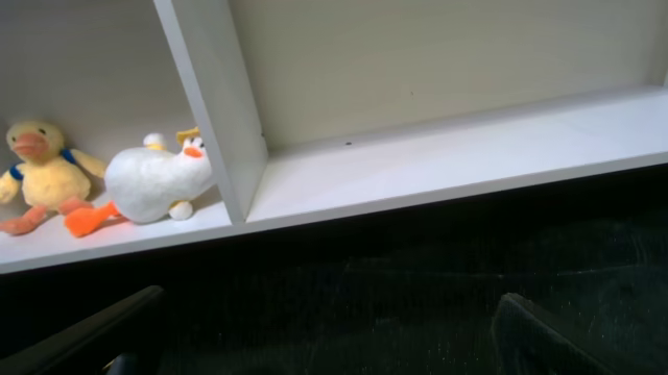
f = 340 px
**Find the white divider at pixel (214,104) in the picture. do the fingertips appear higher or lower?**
lower

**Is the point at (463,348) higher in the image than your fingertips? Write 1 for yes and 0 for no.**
0

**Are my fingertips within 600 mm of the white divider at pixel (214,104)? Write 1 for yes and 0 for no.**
1

